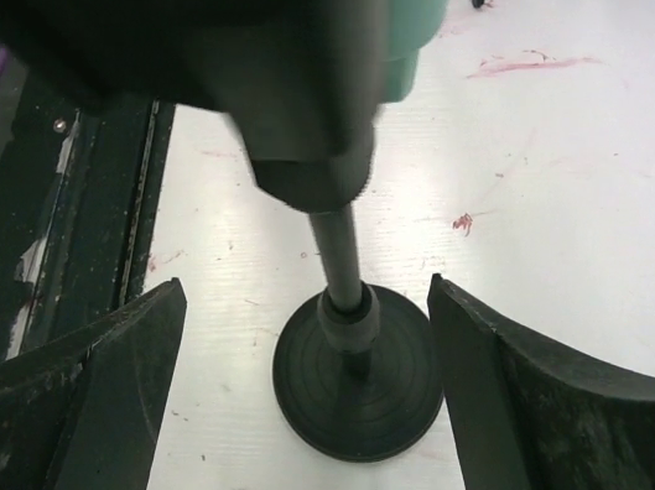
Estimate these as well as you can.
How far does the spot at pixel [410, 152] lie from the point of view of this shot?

38.1 centimetres.

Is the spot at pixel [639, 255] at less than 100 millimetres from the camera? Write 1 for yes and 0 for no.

0

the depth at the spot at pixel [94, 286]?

35.8 centimetres.

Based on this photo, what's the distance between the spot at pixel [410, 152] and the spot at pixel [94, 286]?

26.0 centimetres.

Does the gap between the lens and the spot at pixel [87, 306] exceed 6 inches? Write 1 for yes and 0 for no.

1

